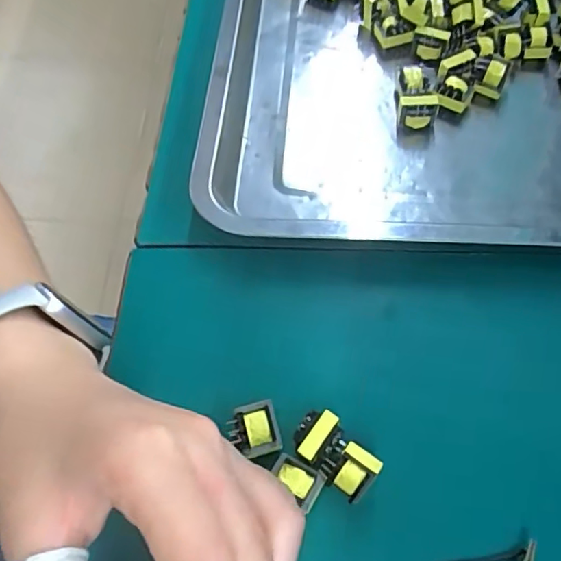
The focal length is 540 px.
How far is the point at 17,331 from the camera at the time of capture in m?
0.245

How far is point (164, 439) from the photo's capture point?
0.576 ft

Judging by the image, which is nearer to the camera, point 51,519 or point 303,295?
point 51,519

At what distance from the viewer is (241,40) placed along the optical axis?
418mm

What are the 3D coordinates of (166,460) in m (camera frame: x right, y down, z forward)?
(-0.034, 0.056, 0.170)

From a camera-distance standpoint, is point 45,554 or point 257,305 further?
point 257,305

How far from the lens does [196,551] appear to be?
0.505 feet

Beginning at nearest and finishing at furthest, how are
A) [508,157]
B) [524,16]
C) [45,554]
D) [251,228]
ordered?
[45,554], [251,228], [508,157], [524,16]

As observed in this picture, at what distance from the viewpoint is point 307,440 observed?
260 millimetres

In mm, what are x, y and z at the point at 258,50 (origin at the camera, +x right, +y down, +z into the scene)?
(-13, -166, 404)

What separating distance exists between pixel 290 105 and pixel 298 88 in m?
0.017

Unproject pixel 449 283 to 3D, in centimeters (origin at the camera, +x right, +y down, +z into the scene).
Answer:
(10.0, 0.2, 30.6)

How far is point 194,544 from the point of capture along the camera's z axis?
15.5 cm

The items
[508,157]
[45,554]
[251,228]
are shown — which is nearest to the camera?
[45,554]

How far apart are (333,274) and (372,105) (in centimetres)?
13.7

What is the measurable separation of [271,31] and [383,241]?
8.14 inches

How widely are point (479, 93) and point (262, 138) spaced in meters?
0.150

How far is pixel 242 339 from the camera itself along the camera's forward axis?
337 millimetres

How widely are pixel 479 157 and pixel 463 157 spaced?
10 mm

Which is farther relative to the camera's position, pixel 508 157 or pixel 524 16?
pixel 524 16

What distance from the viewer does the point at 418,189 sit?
334 mm

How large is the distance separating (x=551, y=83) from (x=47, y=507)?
0.391m

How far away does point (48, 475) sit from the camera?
7.21 inches
